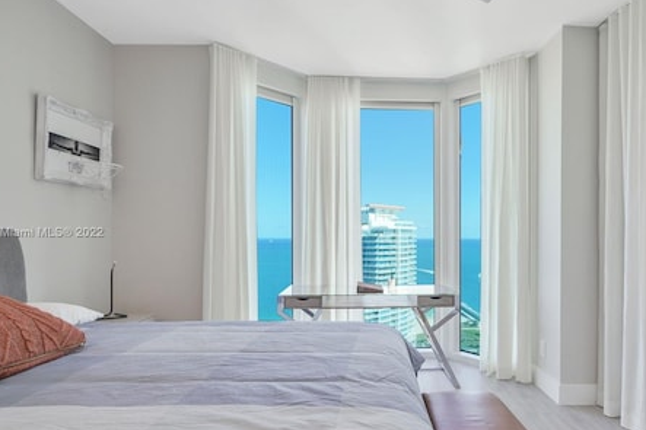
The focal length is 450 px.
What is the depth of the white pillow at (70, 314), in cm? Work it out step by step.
Edges: (30, 302), (99, 319)
Real span ~ 33.9 cm
Span in the image = sqrt((99 - 30)**2 + (319 - 302)**2) = 71 px
Depth = focal length * real span / span in the image = 450 * 33.9 / 71 = 214.9 cm
